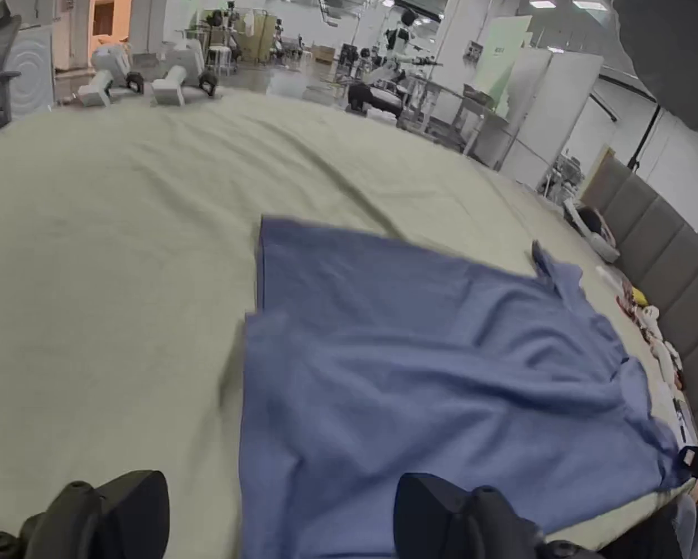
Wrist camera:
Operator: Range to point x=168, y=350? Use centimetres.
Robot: 18.0
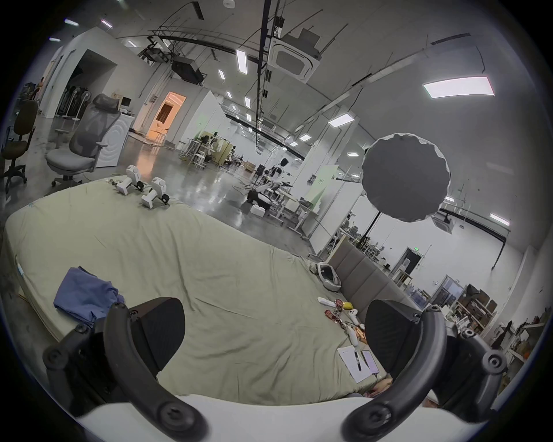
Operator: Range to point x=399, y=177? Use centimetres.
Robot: 110.3
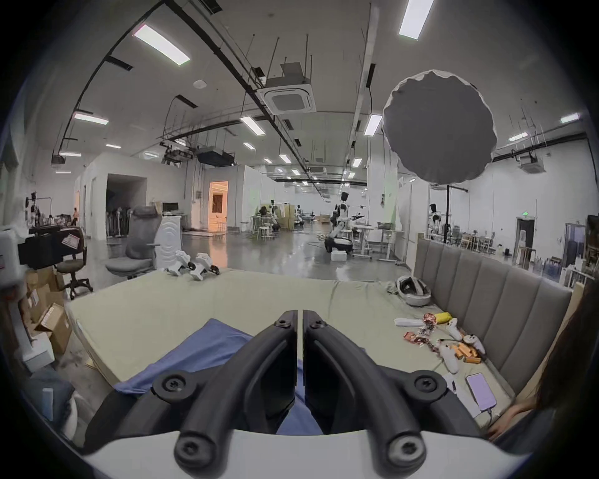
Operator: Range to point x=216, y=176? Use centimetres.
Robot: 725.7
